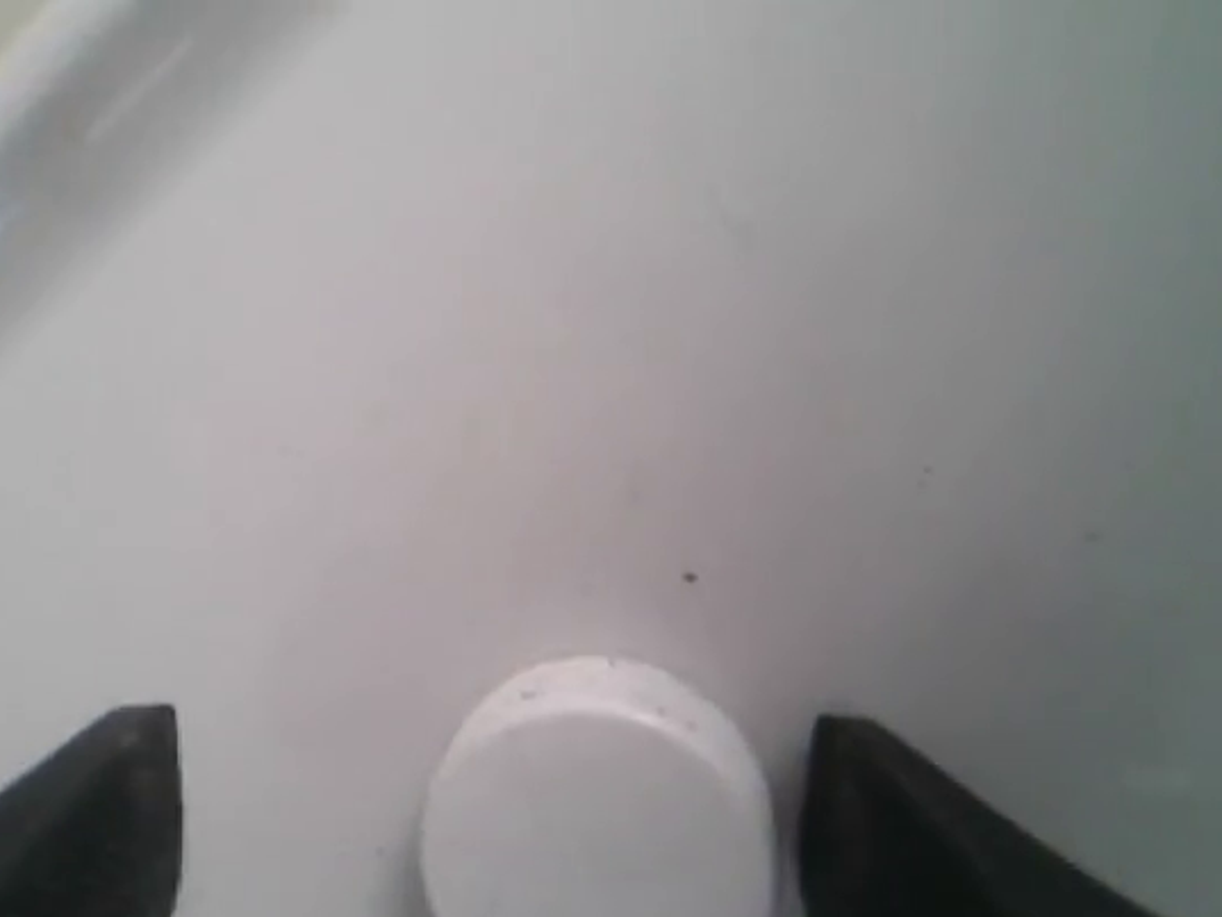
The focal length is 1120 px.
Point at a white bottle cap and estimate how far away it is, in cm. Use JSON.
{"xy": [595, 849], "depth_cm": 12.7}
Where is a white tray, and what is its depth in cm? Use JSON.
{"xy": [456, 342], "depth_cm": 13.2}
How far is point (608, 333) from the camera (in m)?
0.13
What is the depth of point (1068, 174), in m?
0.11
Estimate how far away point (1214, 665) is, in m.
0.12
